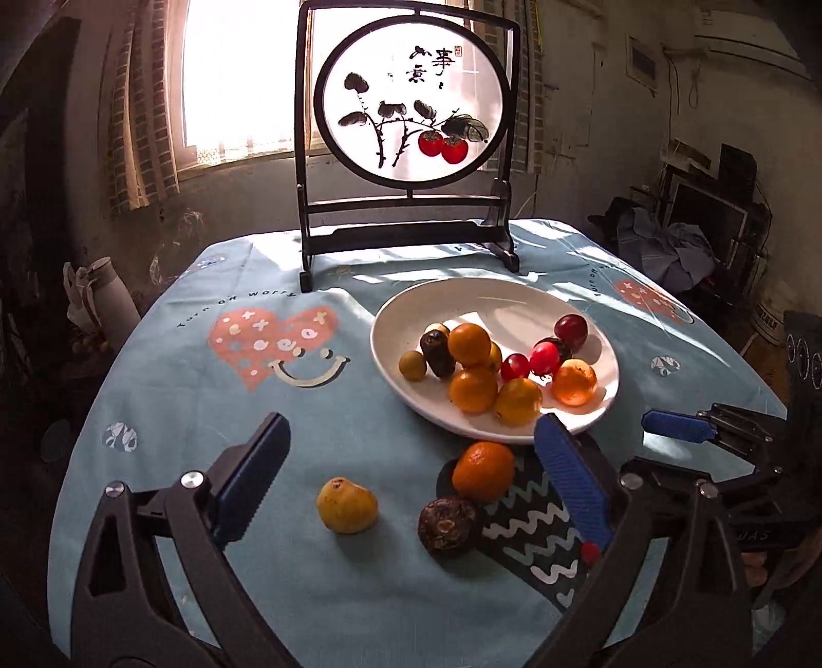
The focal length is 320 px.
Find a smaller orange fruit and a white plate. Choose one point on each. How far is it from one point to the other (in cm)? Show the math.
Smaller orange fruit: pixel (472, 390), depth ≈ 24.6 cm
White plate: pixel (518, 314), depth ≈ 39.5 cm
Difference across the image ≈ 11.2 cm
Depth difference = 39.5 − 24.6 = 14.9 cm
Straight-line distance = √(difference across the image² + depth difference²) = √(11.2² + 14.9²) = 18.6 cm
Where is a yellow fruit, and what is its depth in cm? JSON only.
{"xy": [347, 506], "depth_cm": 16.9}
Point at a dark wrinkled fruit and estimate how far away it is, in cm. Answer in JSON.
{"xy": [449, 520], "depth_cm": 17.2}
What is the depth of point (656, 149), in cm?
107.8
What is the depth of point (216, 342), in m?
0.311
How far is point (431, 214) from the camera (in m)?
1.127
